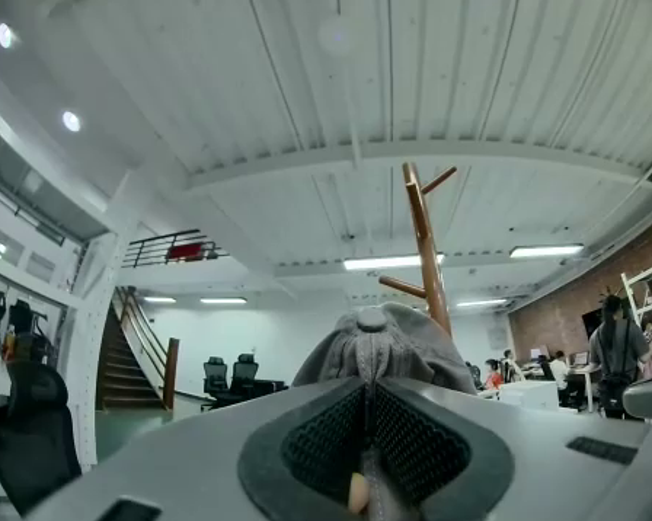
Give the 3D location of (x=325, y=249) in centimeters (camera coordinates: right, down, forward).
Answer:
(-1.3, -15.7, 315.7)

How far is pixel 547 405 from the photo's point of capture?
0.873 metres

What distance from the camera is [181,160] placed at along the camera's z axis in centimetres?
181.6

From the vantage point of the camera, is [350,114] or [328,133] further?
[328,133]

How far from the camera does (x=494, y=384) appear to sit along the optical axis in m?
2.404

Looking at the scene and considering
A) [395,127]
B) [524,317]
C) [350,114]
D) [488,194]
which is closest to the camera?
[350,114]

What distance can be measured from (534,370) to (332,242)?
15.351 ft

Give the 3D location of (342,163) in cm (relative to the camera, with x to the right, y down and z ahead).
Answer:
(10.9, -72.1, 156.8)

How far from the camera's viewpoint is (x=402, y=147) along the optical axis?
1470 millimetres

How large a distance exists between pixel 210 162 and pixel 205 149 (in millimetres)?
146

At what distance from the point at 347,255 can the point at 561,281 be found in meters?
4.302

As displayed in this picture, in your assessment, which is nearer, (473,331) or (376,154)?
(376,154)

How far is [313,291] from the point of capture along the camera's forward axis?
440.3 cm

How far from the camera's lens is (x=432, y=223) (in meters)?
2.404

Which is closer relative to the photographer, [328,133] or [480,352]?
[328,133]

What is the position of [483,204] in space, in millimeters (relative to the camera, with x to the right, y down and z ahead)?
(1701, -646, 1992)

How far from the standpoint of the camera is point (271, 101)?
134.7 cm

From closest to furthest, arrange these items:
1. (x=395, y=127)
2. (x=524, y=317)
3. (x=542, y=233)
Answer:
1. (x=395, y=127)
2. (x=542, y=233)
3. (x=524, y=317)

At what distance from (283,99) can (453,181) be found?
1610 mm

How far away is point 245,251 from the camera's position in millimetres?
2983

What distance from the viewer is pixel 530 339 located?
3593mm

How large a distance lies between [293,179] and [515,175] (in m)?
2.133

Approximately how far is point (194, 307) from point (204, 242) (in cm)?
152.3
